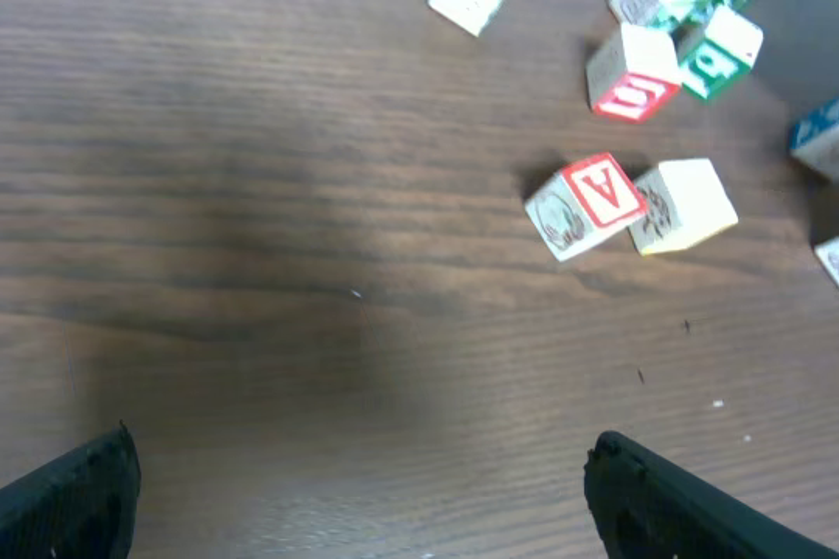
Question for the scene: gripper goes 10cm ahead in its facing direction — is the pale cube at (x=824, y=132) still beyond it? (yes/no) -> Yes
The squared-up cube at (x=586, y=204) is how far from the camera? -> 19.9cm
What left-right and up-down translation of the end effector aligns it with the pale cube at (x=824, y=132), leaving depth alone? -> Right 24.8cm, up 2.5cm
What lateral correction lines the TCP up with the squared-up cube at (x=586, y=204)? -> Right 8.8cm
